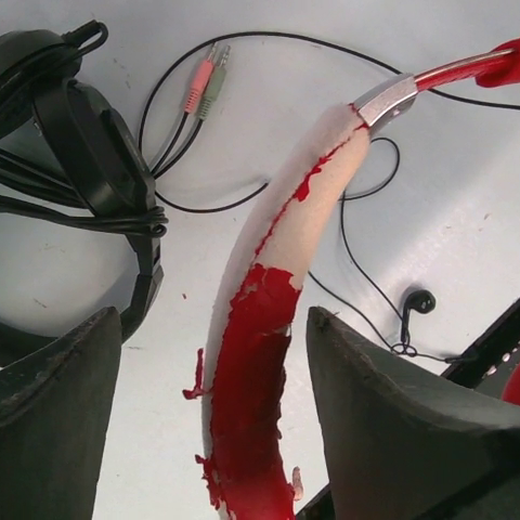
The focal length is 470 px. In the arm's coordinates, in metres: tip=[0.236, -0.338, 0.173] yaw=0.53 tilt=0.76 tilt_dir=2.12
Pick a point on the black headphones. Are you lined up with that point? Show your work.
Black headphones: at (27, 163)
Going straight down, the gripper lands at: (213, 317)
Offset right in the image: about -0.121 m
Offset up in the image: about 0.063 m
Image right, in the arm's axes = (cos(yaw), sin(yaw)) = (cos(0.53), sin(0.53)) = (0.863, 0.506)
Image up, in the arm's axes = (-sin(yaw), cos(yaw)) = (-0.506, 0.863)
Move = offset right * image right + offset up * image up = -0.121 * (0.863, 0.506) + 0.063 * (-0.506, 0.863) = (-0.136, -0.007) m
Goal = tip + move = (0.236, -0.338) + (-0.136, -0.007) = (0.100, -0.345) m
Distance to move = sqrt((-0.136)^2 + (-0.007)^2) = 0.136 m
Lined up (within 0.02 m)? 0.136 >= 0.02, so no
